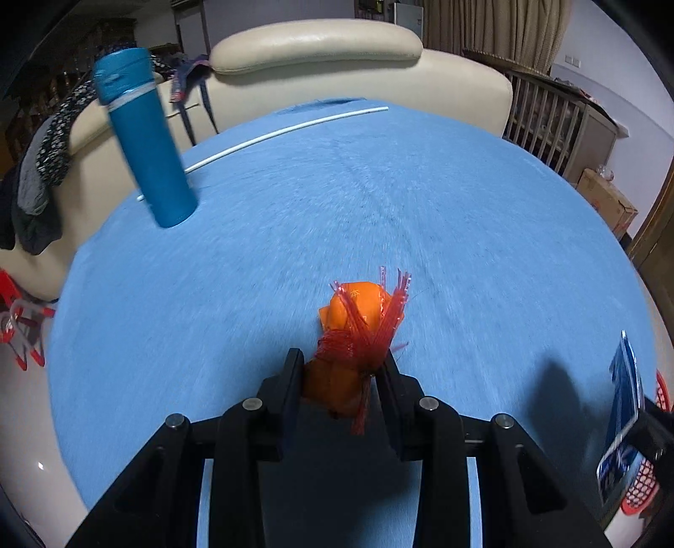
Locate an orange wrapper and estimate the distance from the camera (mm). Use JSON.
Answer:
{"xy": [358, 308], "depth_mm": 121}

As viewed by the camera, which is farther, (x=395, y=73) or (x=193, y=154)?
(x=395, y=73)

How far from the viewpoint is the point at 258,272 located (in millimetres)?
206

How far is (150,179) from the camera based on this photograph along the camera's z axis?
8.23 inches

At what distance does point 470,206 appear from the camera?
0.253 meters

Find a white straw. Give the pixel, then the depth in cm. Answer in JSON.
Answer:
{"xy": [287, 130], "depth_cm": 40.9}

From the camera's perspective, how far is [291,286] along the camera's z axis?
0.643ft

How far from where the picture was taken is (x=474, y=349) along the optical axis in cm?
15.7

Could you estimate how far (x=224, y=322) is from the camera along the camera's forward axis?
0.585 feet

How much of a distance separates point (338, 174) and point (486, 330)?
9.49 inches

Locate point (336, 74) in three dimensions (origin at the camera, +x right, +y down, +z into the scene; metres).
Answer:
(0.001, -0.516, 0.466)

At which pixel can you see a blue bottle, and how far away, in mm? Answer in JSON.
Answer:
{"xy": [143, 139], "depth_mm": 173}

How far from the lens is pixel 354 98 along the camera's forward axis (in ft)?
1.708

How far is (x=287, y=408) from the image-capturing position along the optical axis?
7.9 centimetres

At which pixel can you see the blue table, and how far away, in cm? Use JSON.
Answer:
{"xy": [464, 219], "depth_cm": 23.9}

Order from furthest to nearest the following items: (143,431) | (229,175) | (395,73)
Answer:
1. (395,73)
2. (229,175)
3. (143,431)

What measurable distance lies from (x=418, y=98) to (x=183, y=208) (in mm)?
635

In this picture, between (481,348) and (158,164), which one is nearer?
(481,348)

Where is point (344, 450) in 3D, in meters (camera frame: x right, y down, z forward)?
(0.004, 0.091, 0.125)

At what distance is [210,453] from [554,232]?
1.231 ft
